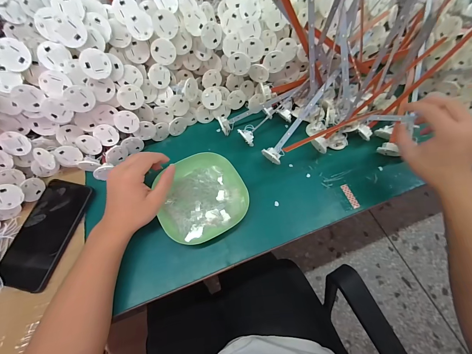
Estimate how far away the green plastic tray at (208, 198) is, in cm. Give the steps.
Edge pixels: (203, 152), (203, 242)
Real size ≈ 15.1 cm
Apparent size = 242 − 152 = 90 px
Focal length ≈ 240 px
Depth = focal length × real size / apparent size = 240 × 15.1 / 90 = 40.3 cm
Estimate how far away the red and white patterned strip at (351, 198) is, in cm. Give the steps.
Edge pixels: (342, 184), (357, 208)
Real size ≈ 4.8 cm
Apparent size = √((357 − 342)² + (208 − 184)²) = 28 px
Depth = focal length × real size / apparent size = 240 × 4.8 / 28 = 41.1 cm
